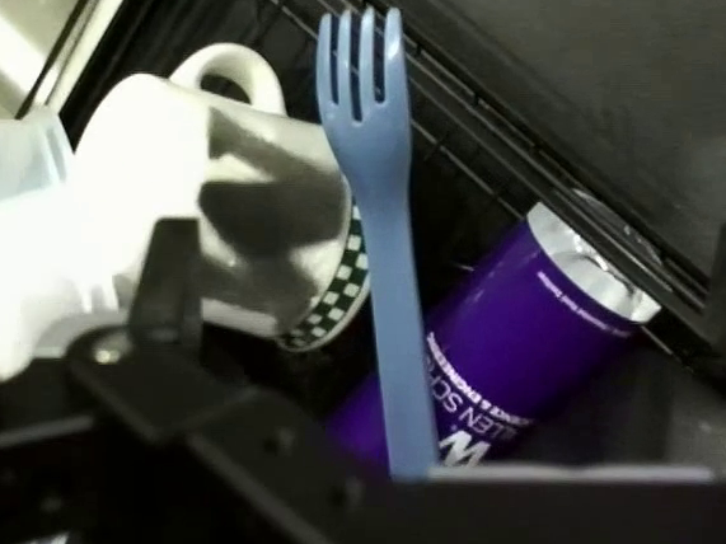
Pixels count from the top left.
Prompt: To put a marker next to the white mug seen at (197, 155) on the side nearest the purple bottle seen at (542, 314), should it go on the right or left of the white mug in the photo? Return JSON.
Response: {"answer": "right"}

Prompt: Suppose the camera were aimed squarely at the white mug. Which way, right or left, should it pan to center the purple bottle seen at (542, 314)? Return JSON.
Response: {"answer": "right"}

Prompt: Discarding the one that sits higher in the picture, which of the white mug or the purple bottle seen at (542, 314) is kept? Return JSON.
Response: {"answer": "the purple bottle"}

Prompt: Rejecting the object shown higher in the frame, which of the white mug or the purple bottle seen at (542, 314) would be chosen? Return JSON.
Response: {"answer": "the purple bottle"}

